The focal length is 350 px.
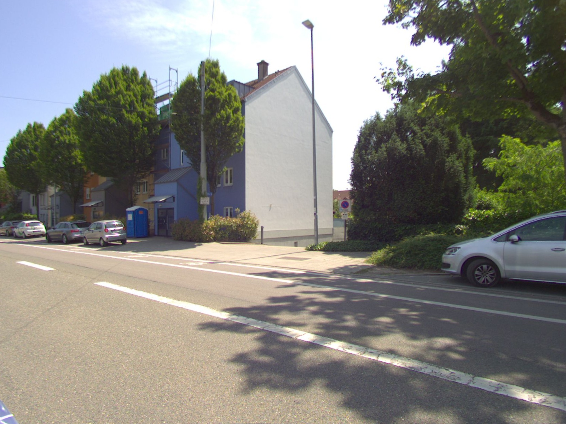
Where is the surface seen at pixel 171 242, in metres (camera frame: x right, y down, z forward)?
(-6.96, 1.86, 21.49)

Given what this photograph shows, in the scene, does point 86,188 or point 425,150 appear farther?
point 86,188

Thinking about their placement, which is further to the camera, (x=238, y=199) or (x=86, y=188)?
(x=86, y=188)

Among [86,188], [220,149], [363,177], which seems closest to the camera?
[363,177]

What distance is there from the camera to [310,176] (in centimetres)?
2996

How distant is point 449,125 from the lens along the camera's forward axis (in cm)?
1297

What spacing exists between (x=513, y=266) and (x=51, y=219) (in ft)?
148

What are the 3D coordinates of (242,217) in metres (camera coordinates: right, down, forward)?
(-2.66, 0.32, 22.99)

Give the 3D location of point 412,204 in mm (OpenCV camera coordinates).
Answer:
(5382, -312, 15174)

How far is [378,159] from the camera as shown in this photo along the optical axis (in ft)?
49.6

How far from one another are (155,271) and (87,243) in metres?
14.5

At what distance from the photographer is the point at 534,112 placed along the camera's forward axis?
11767 millimetres

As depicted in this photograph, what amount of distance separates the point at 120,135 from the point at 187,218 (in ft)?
25.9

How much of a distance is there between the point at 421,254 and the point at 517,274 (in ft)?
11.2

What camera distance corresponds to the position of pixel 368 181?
16.0m

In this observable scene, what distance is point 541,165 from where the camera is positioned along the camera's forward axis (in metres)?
12.9

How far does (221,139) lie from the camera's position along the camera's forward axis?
2032 centimetres

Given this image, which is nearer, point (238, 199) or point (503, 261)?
point (503, 261)

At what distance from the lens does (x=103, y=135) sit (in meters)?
24.9

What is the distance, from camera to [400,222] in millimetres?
18804

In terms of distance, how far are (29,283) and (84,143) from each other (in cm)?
2453

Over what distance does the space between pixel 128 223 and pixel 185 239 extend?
21.4ft

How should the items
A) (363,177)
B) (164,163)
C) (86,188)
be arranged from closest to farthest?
(363,177)
(164,163)
(86,188)
